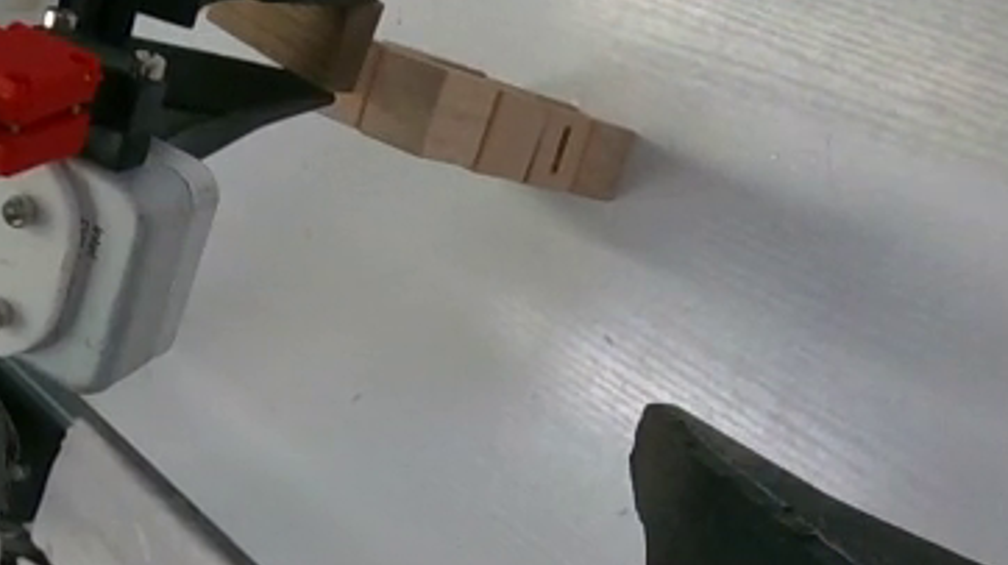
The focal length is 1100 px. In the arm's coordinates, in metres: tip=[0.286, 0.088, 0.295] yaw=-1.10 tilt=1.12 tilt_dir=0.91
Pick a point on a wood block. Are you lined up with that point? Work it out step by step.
Wood block: pixel (318, 43)
Going straight down, the gripper lands at: (924, 390)
Offset right in the image ≈ -0.112 m
Offset up in the image ≈ 0.102 m
Image right, in the arm's axes = (cos(yaw), sin(yaw)) = (cos(-1.10), sin(-1.10)) = (0.454, -0.891)
Image up, in the arm's axes = (-sin(yaw), cos(yaw)) = (0.891, 0.454)
Move = offset right · image right + offset up · image up = -0.112 · (0.454, -0.891) + 0.102 · (0.891, 0.454) = (0.040, 0.146) m
Target = tip + move = (0.286, 0.088) + (0.040, 0.146) = (0.326, 0.234) m
Distance to move = √(0.040² + 0.146²) = 0.151 m
Lined up (within 0.02 m)? 0.151 ≥ 0.02, so no
